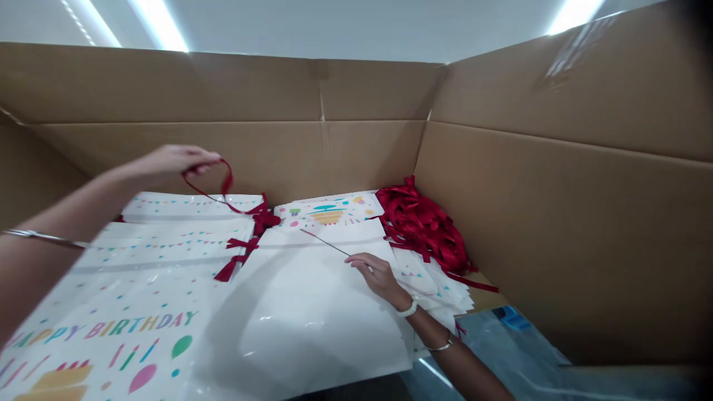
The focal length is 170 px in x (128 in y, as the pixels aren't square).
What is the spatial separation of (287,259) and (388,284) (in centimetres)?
29.6

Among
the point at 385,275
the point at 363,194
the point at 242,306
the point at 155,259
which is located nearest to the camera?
the point at 385,275

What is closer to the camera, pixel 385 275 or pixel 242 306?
pixel 385 275

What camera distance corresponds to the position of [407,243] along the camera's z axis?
544 mm

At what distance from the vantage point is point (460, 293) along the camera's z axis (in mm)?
430

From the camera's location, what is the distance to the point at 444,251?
0.486m

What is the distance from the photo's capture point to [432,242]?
53.0 centimetres

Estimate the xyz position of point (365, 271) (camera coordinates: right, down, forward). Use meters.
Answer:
(0.020, 0.169, 0.321)

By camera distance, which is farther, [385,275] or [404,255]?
[404,255]

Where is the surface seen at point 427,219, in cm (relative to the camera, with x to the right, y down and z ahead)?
(24.5, 7.9, 59.0)

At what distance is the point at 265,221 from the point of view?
0.600 metres

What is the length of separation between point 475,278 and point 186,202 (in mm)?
958

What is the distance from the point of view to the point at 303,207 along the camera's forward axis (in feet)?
2.389

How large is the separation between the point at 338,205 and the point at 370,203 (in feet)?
0.453

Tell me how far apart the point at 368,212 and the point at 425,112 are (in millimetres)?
496

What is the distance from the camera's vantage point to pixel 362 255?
33.7 cm

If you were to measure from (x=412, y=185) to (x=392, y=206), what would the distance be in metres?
0.194

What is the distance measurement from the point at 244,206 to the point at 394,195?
540mm

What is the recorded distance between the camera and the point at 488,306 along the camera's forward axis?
1.355ft

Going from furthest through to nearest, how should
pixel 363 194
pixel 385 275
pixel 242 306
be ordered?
pixel 363 194, pixel 242 306, pixel 385 275

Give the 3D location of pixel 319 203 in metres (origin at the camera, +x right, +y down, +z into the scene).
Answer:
(-0.151, 0.011, 0.757)

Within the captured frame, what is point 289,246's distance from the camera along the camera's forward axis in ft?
1.721
